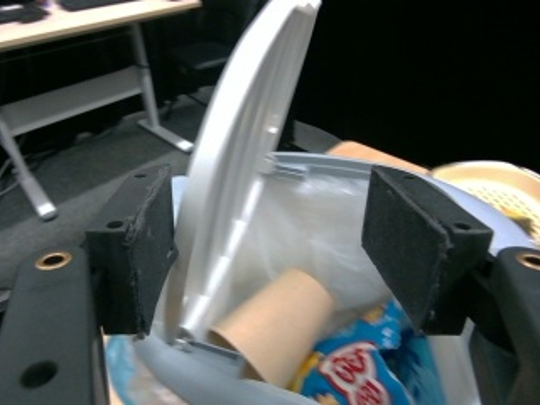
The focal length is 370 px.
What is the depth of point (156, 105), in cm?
240.3
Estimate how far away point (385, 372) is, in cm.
24.3
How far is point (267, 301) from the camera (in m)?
0.275
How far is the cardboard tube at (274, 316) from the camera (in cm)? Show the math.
Actual span ~ 5.6 cm
Endpoints: (257, 294), (305, 355)
Span in pixels = sqrt((305 - 257)**2 + (355 - 294)**2) = 78 px
Distance = focal length * actual span / span in pixels = 370 * 5.6 / 78 = 26.6 cm
